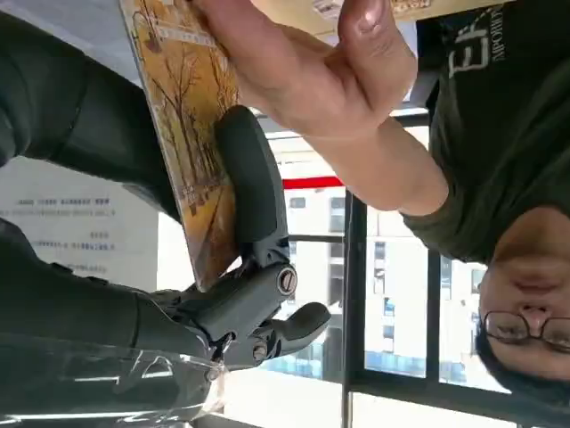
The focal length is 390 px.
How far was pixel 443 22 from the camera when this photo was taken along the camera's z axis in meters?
0.815

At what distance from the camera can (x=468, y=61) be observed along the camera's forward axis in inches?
31.22

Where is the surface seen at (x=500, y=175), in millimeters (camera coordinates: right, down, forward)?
(380, -68, 703)

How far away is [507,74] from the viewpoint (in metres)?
0.740

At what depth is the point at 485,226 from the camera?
0.710 meters

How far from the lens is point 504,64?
75.1cm

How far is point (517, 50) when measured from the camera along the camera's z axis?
2.412 feet

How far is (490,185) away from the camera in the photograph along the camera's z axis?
703mm

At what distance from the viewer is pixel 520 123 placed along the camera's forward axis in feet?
2.295

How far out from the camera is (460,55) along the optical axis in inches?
31.63

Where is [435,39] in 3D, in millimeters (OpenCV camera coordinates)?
(312, -364, 825)

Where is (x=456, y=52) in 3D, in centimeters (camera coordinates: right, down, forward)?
(34.9, -33.1, 81.0)
